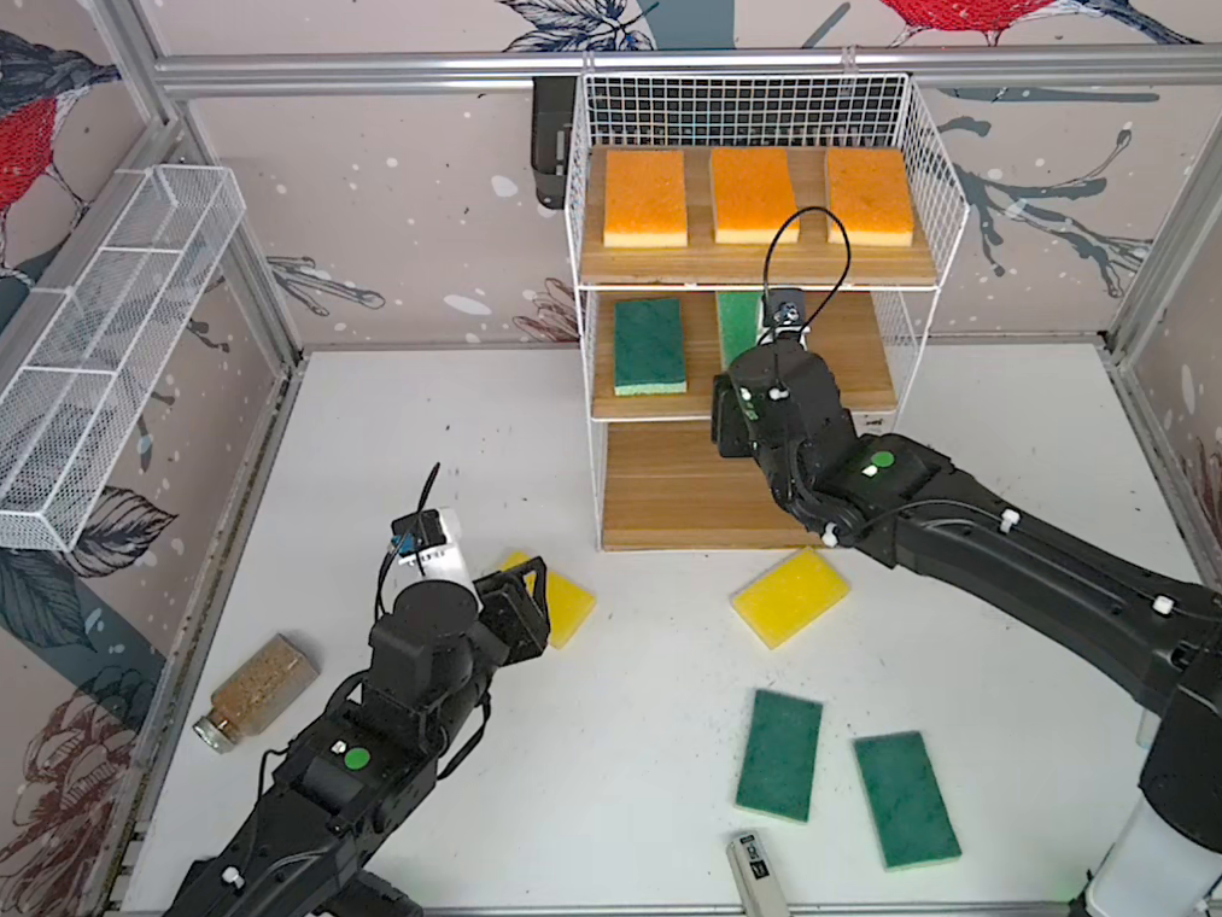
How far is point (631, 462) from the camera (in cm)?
108.7
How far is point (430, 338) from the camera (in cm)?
127.3
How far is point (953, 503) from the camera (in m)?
0.55
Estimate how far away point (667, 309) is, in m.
0.90
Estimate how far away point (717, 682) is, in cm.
92.2
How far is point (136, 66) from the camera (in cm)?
92.2
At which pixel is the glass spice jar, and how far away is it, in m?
(272, 679), 0.878 m
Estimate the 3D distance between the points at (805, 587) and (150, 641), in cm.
72.1
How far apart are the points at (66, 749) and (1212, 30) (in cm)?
136.7
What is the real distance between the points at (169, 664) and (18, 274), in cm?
45.5
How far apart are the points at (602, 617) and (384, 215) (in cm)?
57.6
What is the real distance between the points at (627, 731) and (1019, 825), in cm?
38.2
